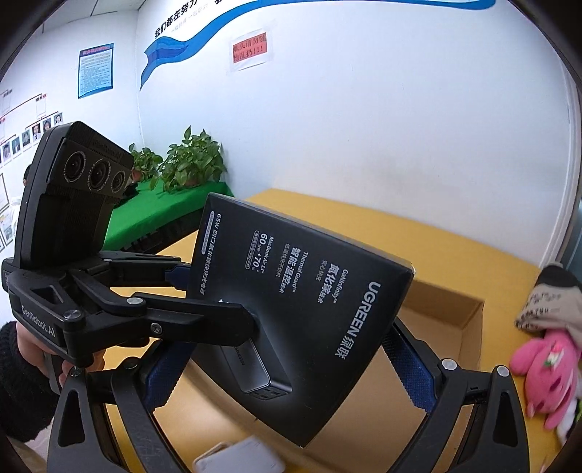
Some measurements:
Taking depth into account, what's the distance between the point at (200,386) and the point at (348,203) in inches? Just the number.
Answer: 31.4
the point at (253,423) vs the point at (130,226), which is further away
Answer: point at (130,226)
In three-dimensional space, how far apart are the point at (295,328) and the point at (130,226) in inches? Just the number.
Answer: 42.3
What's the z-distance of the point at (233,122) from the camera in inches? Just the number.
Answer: 39.2
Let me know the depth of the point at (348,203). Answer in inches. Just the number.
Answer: 33.8
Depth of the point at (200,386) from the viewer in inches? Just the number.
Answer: 11.1
